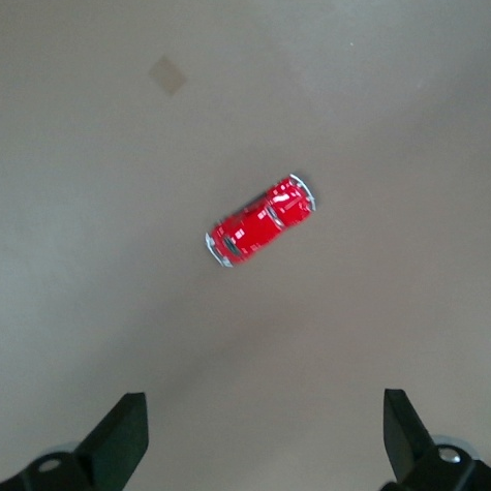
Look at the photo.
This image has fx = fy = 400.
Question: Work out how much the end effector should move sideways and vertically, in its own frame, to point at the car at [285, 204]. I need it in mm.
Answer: 3 to the right / 84 up

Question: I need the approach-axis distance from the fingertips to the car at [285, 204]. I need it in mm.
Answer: 232

